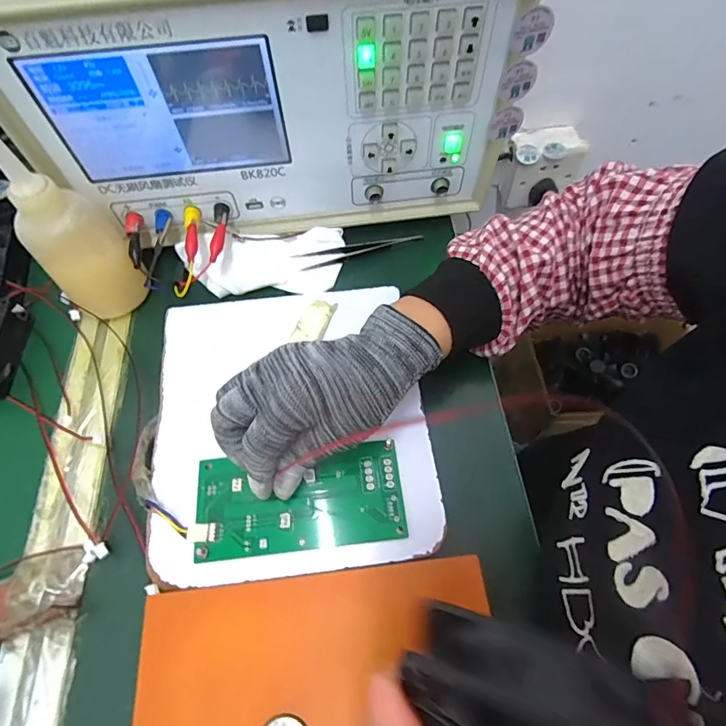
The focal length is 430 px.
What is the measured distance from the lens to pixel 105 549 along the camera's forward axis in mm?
282

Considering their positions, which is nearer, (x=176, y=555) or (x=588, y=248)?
(x=176, y=555)

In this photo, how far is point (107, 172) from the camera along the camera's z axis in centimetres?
33.7

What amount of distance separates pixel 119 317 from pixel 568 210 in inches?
14.63

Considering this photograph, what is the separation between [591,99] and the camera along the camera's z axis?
52.4 centimetres

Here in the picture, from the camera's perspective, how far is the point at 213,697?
0.24 metres

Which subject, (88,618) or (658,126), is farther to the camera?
(658,126)

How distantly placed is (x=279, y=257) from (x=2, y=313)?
0.23m

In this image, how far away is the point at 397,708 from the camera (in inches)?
4.70

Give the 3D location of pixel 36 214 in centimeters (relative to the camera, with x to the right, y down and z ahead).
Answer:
(-22.2, -10.1, 29.6)

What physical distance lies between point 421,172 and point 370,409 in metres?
0.23

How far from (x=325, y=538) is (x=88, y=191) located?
324mm

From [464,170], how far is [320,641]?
36.5 cm

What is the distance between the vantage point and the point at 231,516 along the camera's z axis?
282 mm

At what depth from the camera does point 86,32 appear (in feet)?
0.84

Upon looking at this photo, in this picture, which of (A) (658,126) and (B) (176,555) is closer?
(B) (176,555)

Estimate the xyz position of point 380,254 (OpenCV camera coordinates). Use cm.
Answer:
(1.6, -10.1, 40.4)

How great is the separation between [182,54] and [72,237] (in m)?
0.15

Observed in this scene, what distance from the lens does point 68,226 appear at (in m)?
0.31

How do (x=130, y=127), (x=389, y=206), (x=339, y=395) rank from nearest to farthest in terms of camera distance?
(x=339, y=395) → (x=130, y=127) → (x=389, y=206)

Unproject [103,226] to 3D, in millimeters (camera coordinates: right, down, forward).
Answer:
(-200, -105, 334)

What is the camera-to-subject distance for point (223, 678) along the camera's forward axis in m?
0.24

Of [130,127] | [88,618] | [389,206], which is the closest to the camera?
[88,618]
